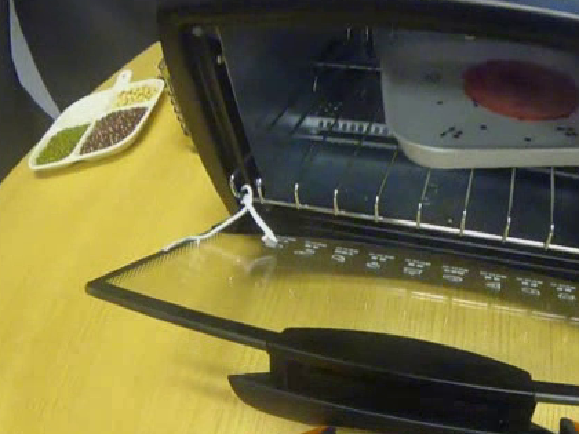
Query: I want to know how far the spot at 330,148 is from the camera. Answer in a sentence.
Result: The photo places the spot at 330,148 at a depth of 31.9cm.
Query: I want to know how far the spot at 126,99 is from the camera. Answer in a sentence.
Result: The photo places the spot at 126,99 at a depth of 44.7cm.
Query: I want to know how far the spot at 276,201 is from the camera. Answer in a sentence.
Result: The photo places the spot at 276,201 at a depth of 27.9cm.
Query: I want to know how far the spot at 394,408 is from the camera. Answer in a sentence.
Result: The photo places the spot at 394,408 at a depth of 13.2cm.
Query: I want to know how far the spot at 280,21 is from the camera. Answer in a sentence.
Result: The photo places the spot at 280,21 at a depth of 16.5cm.
